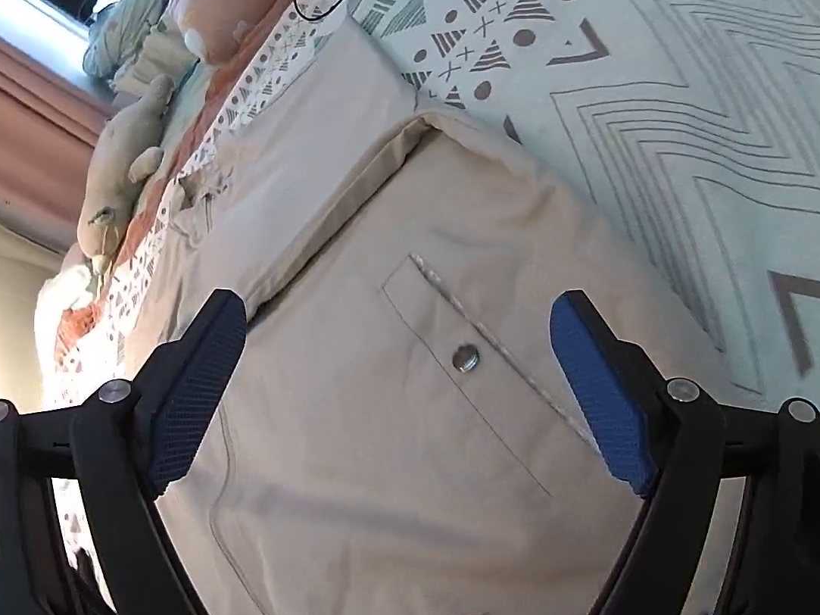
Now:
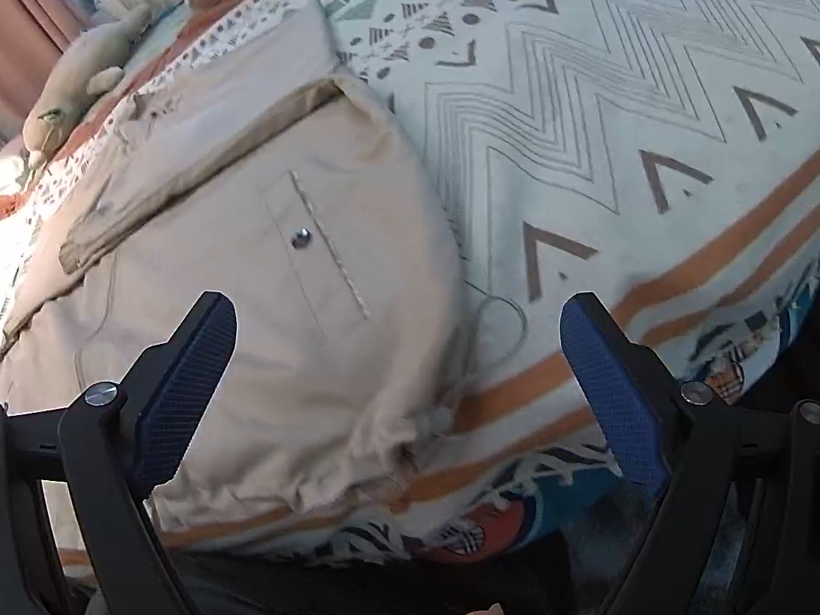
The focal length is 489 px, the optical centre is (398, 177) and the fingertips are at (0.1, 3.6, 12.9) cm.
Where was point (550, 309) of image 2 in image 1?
out of view
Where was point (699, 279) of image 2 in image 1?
out of view
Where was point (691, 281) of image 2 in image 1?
out of view
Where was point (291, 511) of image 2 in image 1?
out of view
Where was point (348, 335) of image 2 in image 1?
[582, 484]
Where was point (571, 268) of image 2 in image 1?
out of view
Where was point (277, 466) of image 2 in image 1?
out of view
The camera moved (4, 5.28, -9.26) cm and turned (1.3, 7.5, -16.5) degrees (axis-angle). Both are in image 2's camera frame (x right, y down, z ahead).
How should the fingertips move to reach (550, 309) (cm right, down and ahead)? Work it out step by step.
Match in image 1: out of view, so can't triangulate
Depth ≈ 21.5 cm
Right of the camera ≈ 7.1 cm
Down from the camera ≈ 6.1 cm
From the fingertips = (right, down, depth) − fingertips = (7.1, 6.1, 21.5) − (0.1, 3.6, 12.9) = (7.0, 2.5, 8.6) cm
Would the fingertips close on that exact spot? no
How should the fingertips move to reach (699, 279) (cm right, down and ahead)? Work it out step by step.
Match in image 1: out of view, so can't triangulate
Depth ≈ 20.3 cm
Right of the camera ≈ 14.8 cm
Down from the camera ≈ 5.0 cm
From the fingertips = (right, down, depth) − fingertips = (14.8, 5.0, 20.3) − (0.1, 3.6, 12.9) = (14.7, 1.4, 7.4) cm
Would the fingertips close on that exact spot? no
